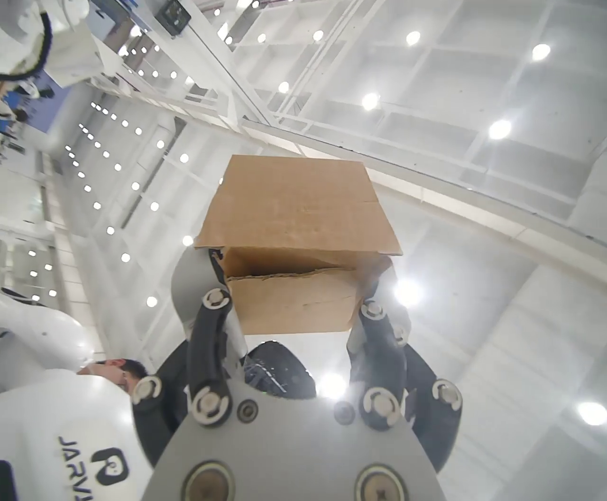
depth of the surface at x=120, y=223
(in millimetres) 6035 mm.
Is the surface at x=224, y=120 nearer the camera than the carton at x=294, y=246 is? no
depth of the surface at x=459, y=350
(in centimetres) 375.4 cm.
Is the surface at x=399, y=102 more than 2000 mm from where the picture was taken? yes
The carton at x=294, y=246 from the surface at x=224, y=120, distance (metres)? ~6.991 m
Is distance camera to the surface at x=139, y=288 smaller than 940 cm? yes
